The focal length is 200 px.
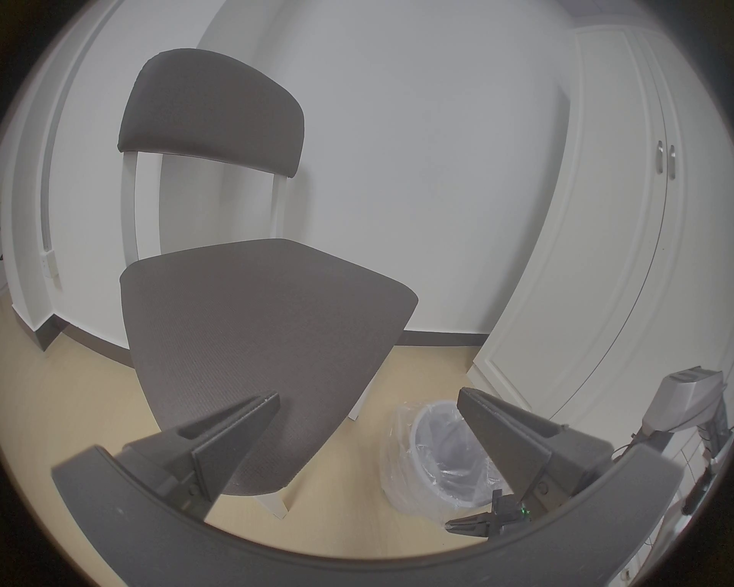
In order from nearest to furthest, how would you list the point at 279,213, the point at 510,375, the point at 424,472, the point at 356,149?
1. the point at 424,472
2. the point at 279,213
3. the point at 356,149
4. the point at 510,375

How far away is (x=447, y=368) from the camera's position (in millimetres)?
852

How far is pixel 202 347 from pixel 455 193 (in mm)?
801

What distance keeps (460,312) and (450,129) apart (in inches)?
31.23

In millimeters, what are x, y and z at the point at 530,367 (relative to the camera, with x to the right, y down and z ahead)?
(566, 249, 541)

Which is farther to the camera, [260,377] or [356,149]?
[356,149]

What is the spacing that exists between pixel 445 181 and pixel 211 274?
0.726m

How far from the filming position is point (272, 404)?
0.081 metres

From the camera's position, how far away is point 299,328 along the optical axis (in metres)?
0.173

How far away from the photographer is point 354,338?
186 millimetres

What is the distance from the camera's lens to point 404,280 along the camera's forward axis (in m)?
0.767

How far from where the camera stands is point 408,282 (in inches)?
30.62

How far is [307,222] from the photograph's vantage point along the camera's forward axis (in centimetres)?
59.4

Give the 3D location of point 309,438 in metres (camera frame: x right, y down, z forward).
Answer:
(-0.033, 0.081, 0.095)

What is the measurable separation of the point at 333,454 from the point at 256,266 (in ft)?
1.601

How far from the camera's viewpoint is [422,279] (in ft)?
2.577

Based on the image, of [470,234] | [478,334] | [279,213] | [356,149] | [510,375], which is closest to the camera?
[279,213]

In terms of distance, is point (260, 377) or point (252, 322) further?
point (252, 322)

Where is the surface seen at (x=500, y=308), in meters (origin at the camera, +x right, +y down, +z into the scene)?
(0.760, 0.073, 0.988)

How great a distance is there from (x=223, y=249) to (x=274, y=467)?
0.342m

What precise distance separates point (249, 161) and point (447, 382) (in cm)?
97.4

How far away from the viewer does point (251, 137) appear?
248 mm

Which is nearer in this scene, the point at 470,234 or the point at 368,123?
the point at 368,123
